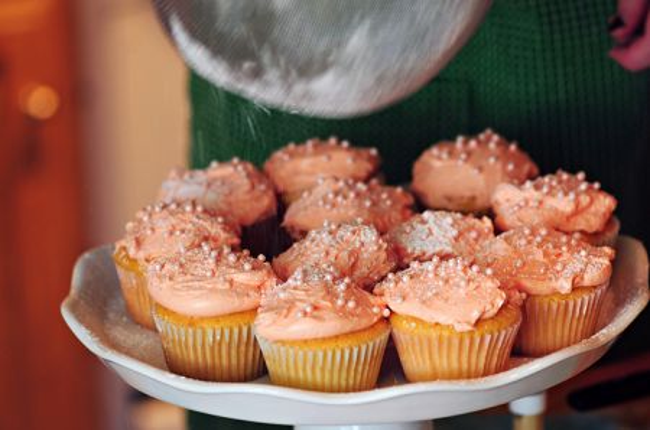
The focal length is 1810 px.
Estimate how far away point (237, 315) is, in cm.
95.1
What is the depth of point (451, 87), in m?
1.229
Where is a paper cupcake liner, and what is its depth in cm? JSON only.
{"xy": [327, 364], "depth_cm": 92.0}
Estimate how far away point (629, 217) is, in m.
1.240
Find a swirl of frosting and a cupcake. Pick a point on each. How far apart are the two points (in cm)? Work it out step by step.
Swirl of frosting: pixel (545, 261), depth ≈ 97.1 cm
Cupcake: pixel (449, 321), depth ≈ 92.7 cm
Gap across the image ≈ 6.1 cm
Depth gap = 97.1 - 92.7 = 4.4 cm
Straight-line distance = √(gap across the image² + depth gap²) = √(6.1² + 4.4²) = 7.5 cm
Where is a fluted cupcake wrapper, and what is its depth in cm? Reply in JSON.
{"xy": [452, 352], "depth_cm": 93.2}
